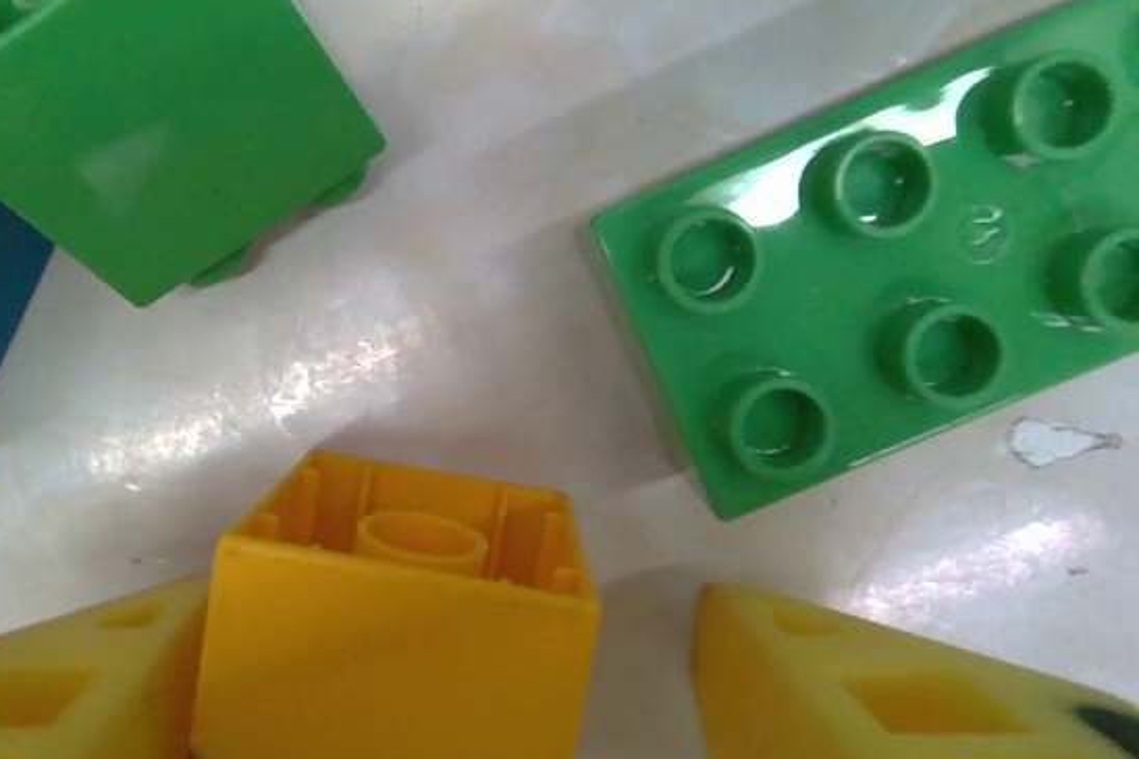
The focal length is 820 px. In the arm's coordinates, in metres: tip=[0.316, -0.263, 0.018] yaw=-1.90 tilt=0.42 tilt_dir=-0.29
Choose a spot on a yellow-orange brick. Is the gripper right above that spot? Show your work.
Yellow-orange brick: pixel (402, 681)
Where the gripper would land: (467, 621)
Gap right in the picture ≈ -0.004 m
Gap up in the picture ≈ 0.007 m (as if seen from straight overhead; perspective puts the point's pixel below the landing spot)
Picture right, in the arm's axes = (cos(yaw), sin(yaw)) = (cos(-1.90), sin(-1.90)) = (-0.323, -0.946)
Picture up, in the arm's axes = (-sin(yaw), cos(yaw)) = (0.946, -0.323)
Move = gap right · picture right + gap up · picture up = -0.004 · (-0.323, -0.946) + 0.007 · (0.946, -0.323) = (0.008, 0.002) m
Goal = tip + move = (0.316, -0.263) + (0.008, 0.002) = (0.324, -0.261) m
Distance to move = √(0.008² + 0.002²) = 0.008 m
Lined up (within 0.02 m)? 0.008 < 0.02, so yes
